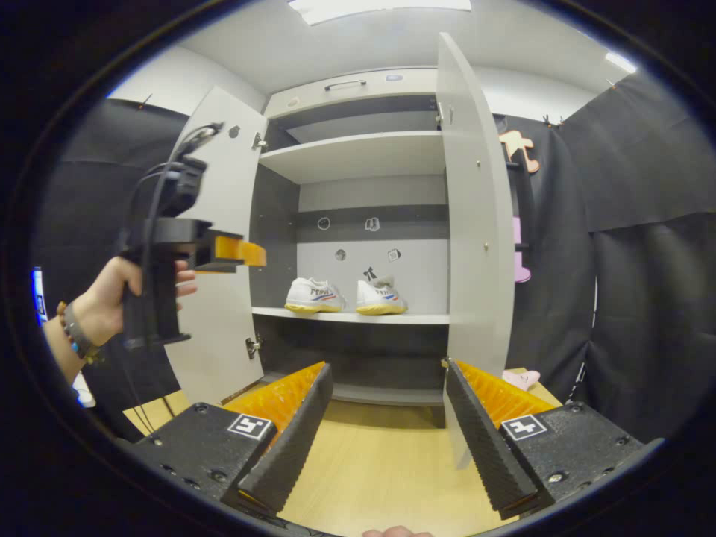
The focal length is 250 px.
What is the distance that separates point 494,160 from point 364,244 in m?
0.590

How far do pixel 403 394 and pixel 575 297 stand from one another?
34.88 inches

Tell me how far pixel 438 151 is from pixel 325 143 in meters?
0.281

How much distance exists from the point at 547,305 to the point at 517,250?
0.303 m

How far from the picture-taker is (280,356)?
2.048 ft

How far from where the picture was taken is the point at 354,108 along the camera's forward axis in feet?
1.764

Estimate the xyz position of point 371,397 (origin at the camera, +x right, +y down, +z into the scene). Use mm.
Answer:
(19, 307, 434)

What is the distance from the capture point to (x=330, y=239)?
0.778m

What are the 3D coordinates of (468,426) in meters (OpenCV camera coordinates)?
(0.050, 0.087, 0.081)

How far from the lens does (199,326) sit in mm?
374

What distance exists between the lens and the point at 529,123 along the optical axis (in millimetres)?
802

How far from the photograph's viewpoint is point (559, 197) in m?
0.741

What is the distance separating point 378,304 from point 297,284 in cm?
16.7

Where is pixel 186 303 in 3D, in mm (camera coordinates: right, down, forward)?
(-321, 68, 350)

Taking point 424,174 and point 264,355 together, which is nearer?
point 264,355

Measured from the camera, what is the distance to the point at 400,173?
2.265 ft

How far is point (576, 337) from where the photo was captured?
2.198 ft

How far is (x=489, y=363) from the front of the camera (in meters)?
0.177

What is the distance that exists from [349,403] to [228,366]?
1.136 ft

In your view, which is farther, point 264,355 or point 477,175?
point 264,355

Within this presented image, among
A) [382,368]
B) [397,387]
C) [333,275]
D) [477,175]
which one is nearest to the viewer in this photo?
[477,175]

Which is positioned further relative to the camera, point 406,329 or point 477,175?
point 406,329

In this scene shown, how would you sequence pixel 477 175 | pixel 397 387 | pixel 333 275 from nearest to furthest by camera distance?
pixel 477 175, pixel 397 387, pixel 333 275
